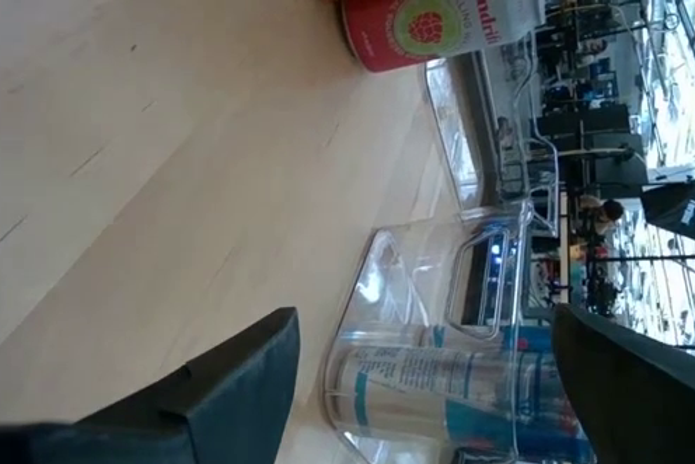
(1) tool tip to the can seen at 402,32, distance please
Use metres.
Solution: 0.227
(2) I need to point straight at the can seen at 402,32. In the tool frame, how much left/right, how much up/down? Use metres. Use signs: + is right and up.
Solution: 0.003, 0.082
